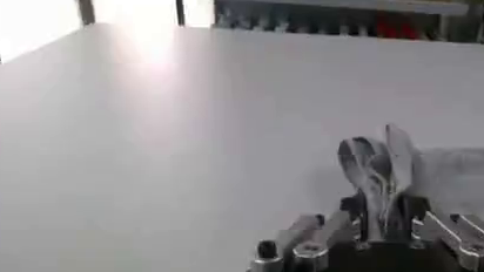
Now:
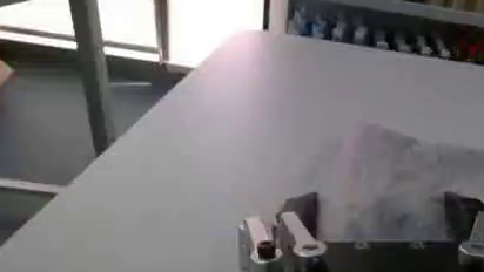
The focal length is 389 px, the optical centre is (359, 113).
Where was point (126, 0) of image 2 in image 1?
[50, 21]
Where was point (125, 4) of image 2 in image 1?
[50, 25]
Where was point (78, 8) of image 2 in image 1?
out of view
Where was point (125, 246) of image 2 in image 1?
out of view
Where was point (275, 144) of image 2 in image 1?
[72, 110]
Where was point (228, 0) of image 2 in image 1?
[158, 11]
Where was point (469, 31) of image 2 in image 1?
[391, 16]
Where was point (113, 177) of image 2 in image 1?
out of view
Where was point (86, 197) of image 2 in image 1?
out of view
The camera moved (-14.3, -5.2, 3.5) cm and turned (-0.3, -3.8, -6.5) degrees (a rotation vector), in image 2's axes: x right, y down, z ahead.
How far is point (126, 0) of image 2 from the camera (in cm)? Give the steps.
In image 1: (50, 21)
Lens distortion: small
Corrected for the turn = (50, 21) rotated by (0.3, 3.8, 6.5) degrees = (101, -8)
Shift in x = 101 − 126 = -25 px
Pixels from centre = 101 − 359 = -258 px
Depth = (focal length × move right − pixels from centre × move ahead) / shift = (389 × (-14.3) − (-258) × 3.5) / (-25) = (-5562.7 − (-903)) / (-25) = -4659.7 / (-25) = 186.4 cm
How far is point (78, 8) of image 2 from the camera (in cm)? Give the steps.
In image 1: out of view, so can't triangulate
Depth ≈ 83.9 cm
